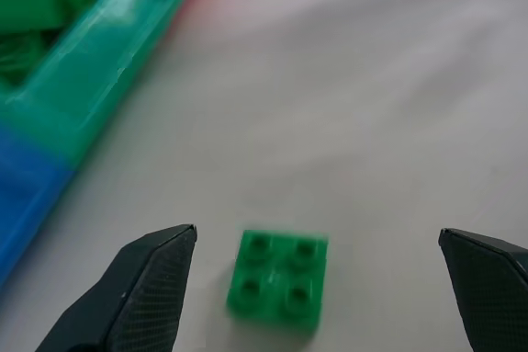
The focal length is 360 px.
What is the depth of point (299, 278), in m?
0.132
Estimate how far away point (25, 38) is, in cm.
20.8
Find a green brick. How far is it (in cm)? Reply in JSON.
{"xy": [278, 277], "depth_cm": 13.3}
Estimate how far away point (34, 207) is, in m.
0.143
